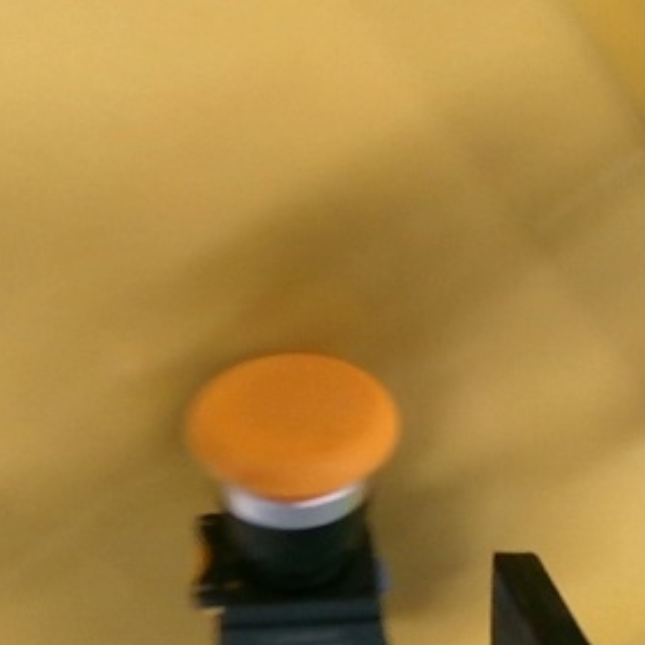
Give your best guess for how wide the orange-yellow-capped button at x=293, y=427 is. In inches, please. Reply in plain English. In reality, the orange-yellow-capped button at x=293, y=427 is 1.5 in wide.
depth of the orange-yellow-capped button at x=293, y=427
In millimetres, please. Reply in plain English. The depth of the orange-yellow-capped button at x=293, y=427 is 163 mm.
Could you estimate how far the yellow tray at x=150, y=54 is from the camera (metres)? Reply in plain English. Relative to the camera, the yellow tray at x=150, y=54 sits at a depth of 0.157 m.
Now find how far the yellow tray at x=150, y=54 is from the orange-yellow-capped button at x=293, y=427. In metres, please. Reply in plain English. A straight line from the orange-yellow-capped button at x=293, y=427 to the yellow tray at x=150, y=54 would be 0.072 m long.
